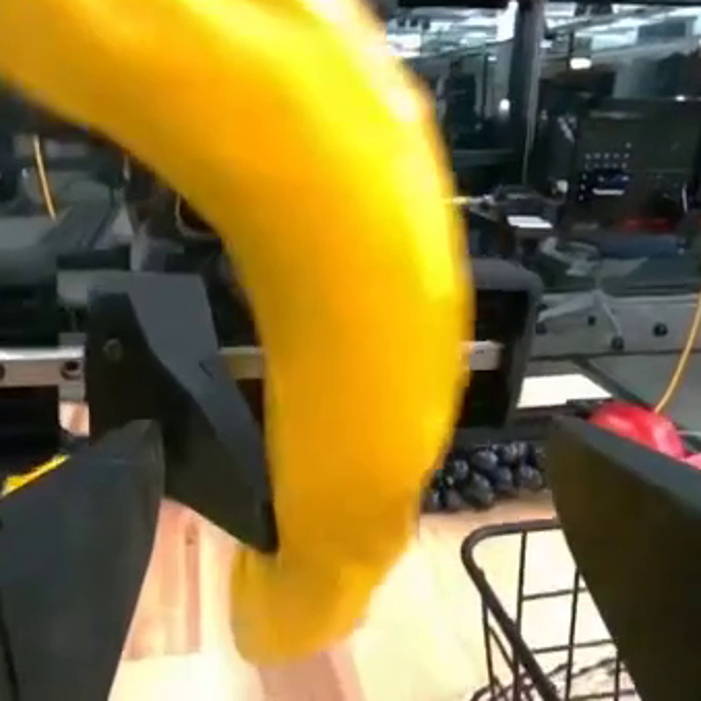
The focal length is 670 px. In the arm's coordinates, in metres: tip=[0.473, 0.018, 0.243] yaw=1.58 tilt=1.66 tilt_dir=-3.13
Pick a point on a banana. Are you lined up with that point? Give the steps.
Banana: at (329, 307)
Where the gripper would land if it went straight down: (363, 481)
Gap right in the image ≈ -0.006 m
Gap up in the image ≈ -0.004 m
Image right, in the arm's axes = (cos(yaw), sin(yaw)) = (cos(1.58), sin(1.58)) = (-0.009, 1.000)
Image up, in the arm's axes = (-sin(yaw), cos(yaw)) = (-1.000, -0.009)
Move = gap right × image right + gap up × image up = -0.006 × (-0.009, 1.000) + (-0.004) × (-1.000, -0.009) = (0.004, -0.006) m
New position = tip + move = (0.473, 0.018) + (0.004, -0.006) = (0.477, 0.012) m
Length of the move = √(0.004² + (-0.006)²) = 0.007 m
Lined up (within 0.02 m)? 0.007 < 0.02, so yes
